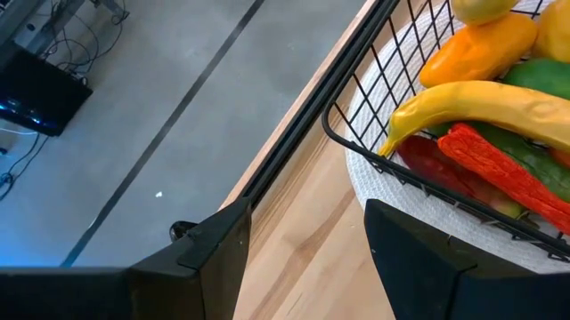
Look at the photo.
Determine whether the red chili at column 508, row 173 must be displaced right or left in the image frame to align with the gripper.
Answer:
left
Is the gripper to the right or left of the yellow banana at column 482, row 101 in the image?
Answer:
left
Should the yellow banana at column 482, row 101 go down or up in the frame in order to reach the red chili at column 508, row 173?
Answer:
down
